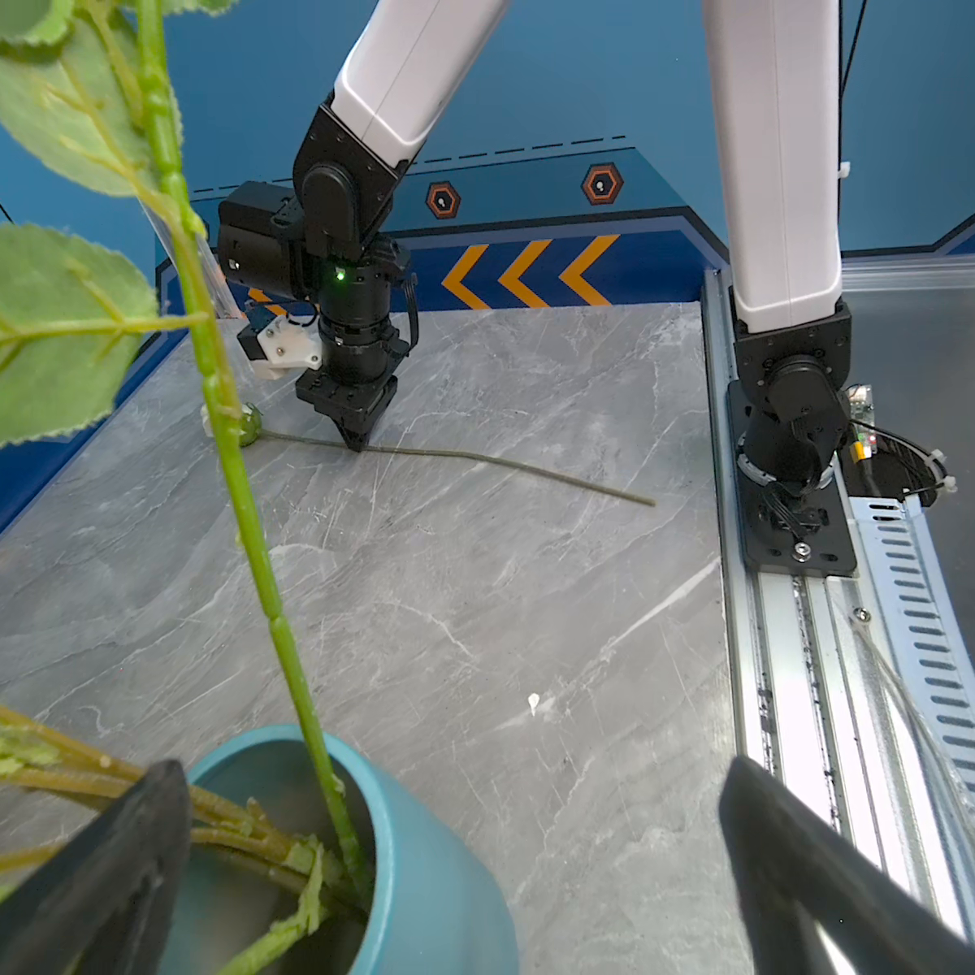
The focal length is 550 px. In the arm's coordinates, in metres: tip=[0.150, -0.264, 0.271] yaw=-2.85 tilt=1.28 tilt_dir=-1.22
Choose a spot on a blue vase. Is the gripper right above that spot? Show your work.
Blue vase: at (440, 925)
Where the gripper would land: below the image
Gap right in the image ≈ -0.020 m
Gap up in the image ≈ -0.002 m
Image right, in the arm's axes = (cos(yaw), sin(yaw)) = (cos(-2.85), sin(-2.85)) = (-0.958, -0.287)
Image up, in the arm's axes = (-sin(yaw), cos(yaw)) = (0.287, -0.958)
Move = gap right * image right + gap up * image up = -0.020 * (-0.958, -0.287) + (-0.002) * (0.287, -0.958) = (0.019, 0.008) m
Goal = tip + move = (0.150, -0.264) + (0.019, 0.008) = (0.169, -0.256) m
Distance to move = sqrt(0.019^2 + 0.008^2) = 0.021 m
Lined up (within 0.02 m)? 0.021 >= 0.02, so no
